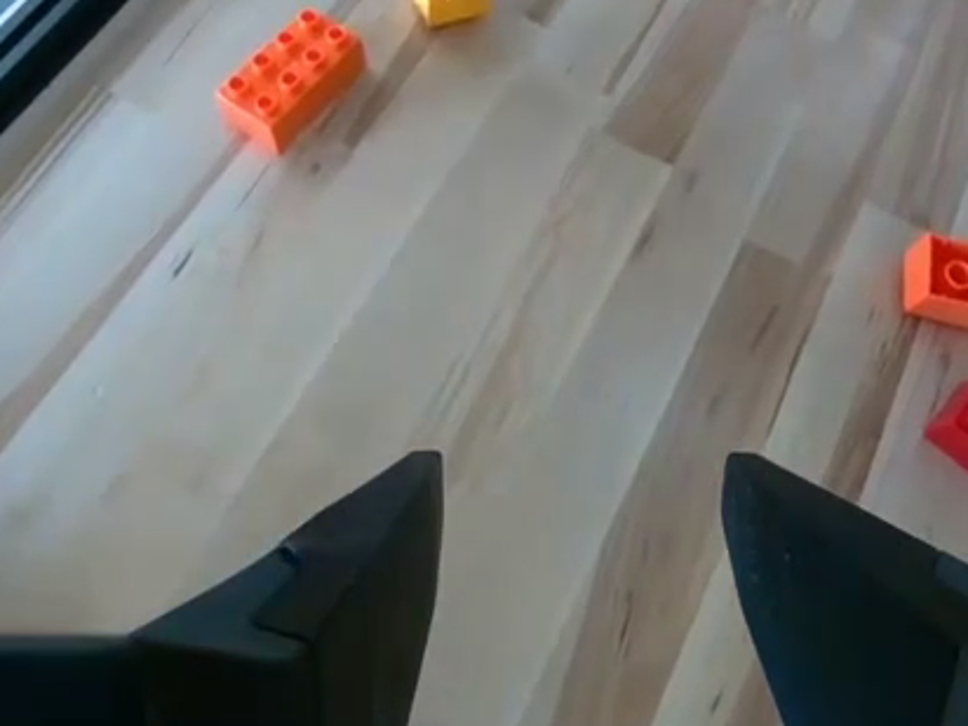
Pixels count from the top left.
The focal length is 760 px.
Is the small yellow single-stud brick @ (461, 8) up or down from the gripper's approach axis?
up
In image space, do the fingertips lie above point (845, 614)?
yes
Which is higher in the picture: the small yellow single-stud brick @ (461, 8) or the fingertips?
the small yellow single-stud brick @ (461, 8)
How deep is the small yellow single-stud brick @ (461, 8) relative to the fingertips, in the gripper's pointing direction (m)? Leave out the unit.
0.314
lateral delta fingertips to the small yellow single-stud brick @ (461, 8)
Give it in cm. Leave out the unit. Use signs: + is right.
-4.3
